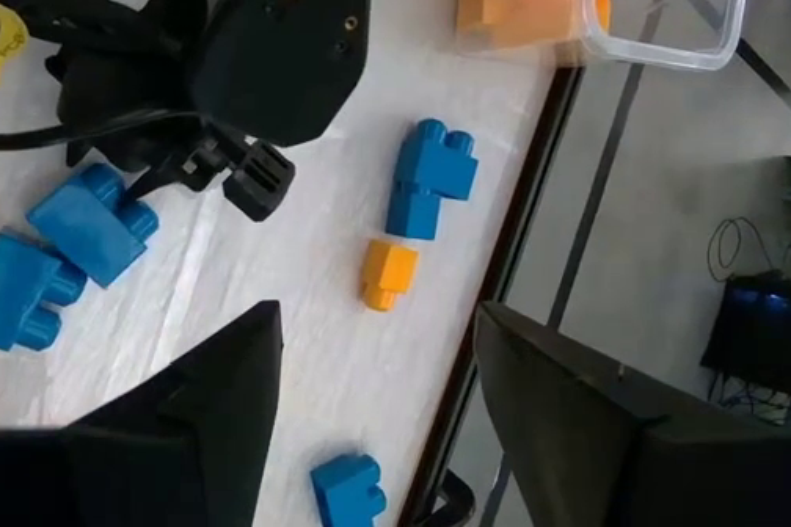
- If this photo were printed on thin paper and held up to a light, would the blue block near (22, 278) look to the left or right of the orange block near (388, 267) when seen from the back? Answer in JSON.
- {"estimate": "right"}
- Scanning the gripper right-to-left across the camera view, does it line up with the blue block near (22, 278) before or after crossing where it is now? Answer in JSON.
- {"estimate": "after"}
